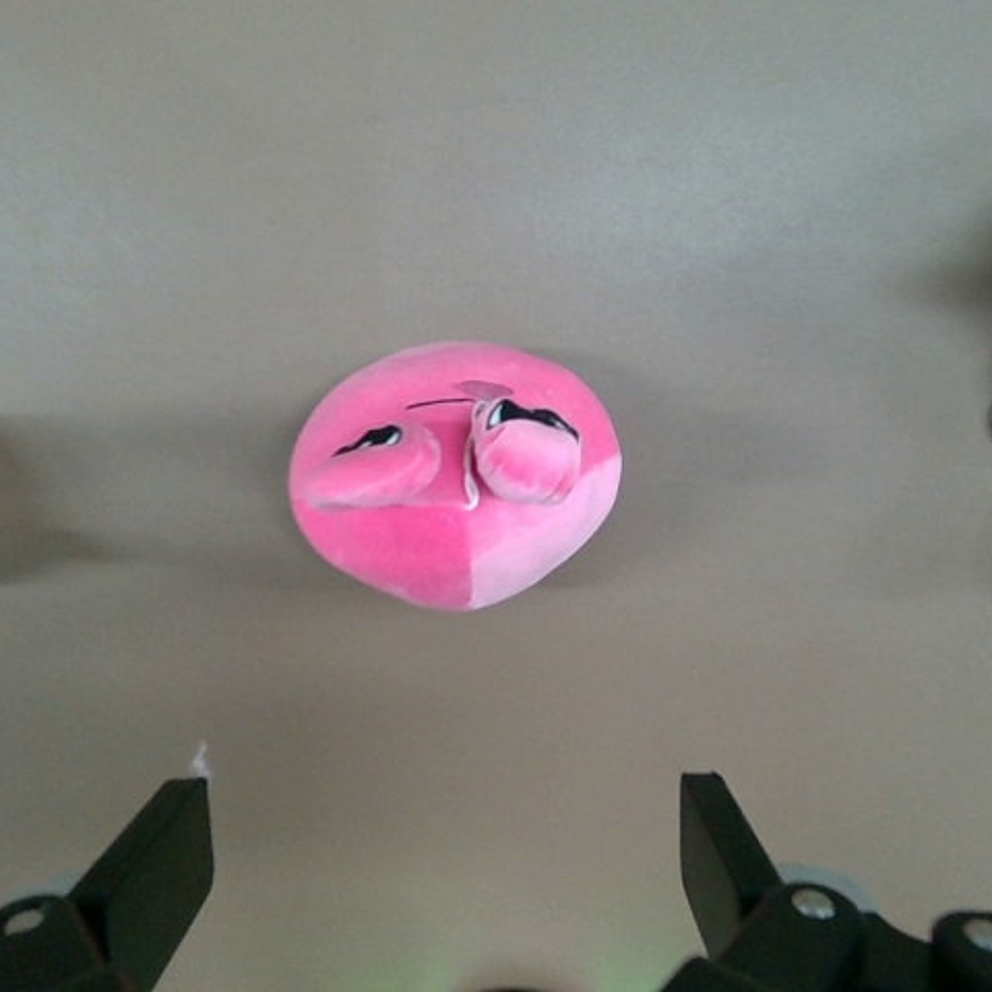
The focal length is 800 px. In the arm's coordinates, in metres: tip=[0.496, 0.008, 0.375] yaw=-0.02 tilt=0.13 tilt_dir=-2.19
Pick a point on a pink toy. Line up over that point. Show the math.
Pink toy: pixel (459, 466)
Going straight down, the gripper lands at: (506, 518)
Offset right in the image ~ -0.022 m
Offset up in the image ~ 0.027 m
Image right, in the arm's axes = (cos(yaw), sin(yaw)) = (cos(-0.02), sin(-0.02)) = (1.000, -0.020)
Image up, in the arm's axes = (-sin(yaw), cos(yaw)) = (0.020, 1.000)
Move = offset right * image right + offset up * image up = -0.022 * (1.000, -0.020) + 0.027 * (0.020, 1.000) = (-0.021, 0.027) m
New position = tip + move = (0.496, 0.008) + (-0.021, 0.027) = (0.475, 0.035) m
Length of the move = sqrt((-0.021)**2 + 0.027**2) = 0.034 m
Lined up already (within 0.02 m)? 0.034 >= 0.02, so no
